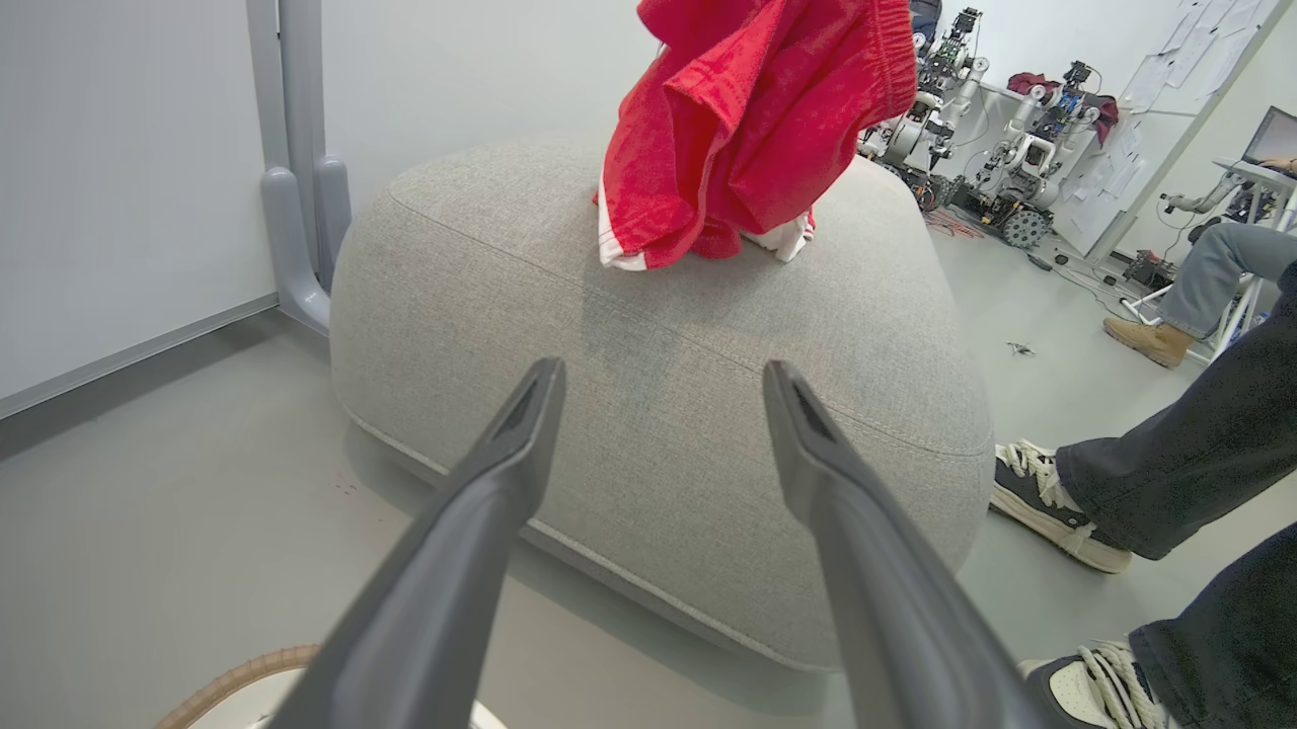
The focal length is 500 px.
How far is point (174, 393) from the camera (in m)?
0.535
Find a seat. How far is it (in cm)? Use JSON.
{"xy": [658, 335], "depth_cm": 33.3}
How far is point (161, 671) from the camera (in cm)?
34.6
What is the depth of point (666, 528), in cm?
36.0
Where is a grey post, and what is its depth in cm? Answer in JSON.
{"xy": [294, 203], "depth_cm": 56.3}
